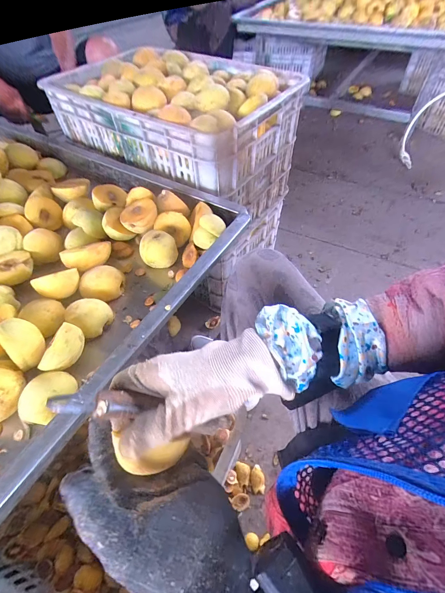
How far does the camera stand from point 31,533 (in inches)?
17.86

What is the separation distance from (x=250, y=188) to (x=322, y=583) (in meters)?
0.63

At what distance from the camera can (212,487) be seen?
23.7 centimetres

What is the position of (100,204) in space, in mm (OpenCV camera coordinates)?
(-231, -173, 545)

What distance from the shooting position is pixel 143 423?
0.21 meters

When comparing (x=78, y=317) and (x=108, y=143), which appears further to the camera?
(x=108, y=143)

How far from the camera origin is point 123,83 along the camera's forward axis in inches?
24.53

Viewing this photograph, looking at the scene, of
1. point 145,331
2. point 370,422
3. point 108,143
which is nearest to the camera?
point 370,422

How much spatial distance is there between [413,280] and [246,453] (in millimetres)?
565

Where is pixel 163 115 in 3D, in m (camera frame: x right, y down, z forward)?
(-0.108, -0.331, 0.526)

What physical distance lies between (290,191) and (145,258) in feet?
3.38

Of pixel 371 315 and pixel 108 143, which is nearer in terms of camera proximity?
pixel 371 315

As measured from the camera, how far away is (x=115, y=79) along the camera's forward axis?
0.66 m

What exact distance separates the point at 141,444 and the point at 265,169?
633 millimetres

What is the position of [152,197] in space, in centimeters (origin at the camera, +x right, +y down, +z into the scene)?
(-12.9, -18.4, 53.4)

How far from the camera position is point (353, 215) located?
1202 mm

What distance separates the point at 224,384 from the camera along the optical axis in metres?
0.23

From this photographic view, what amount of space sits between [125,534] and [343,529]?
0.15 metres

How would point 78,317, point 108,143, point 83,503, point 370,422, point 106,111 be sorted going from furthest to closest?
point 108,143, point 106,111, point 78,317, point 370,422, point 83,503

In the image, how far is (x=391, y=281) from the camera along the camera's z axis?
3.293 ft

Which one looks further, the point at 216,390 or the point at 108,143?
the point at 108,143

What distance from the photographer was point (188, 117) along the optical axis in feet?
1.71

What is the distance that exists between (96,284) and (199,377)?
0.939 feet
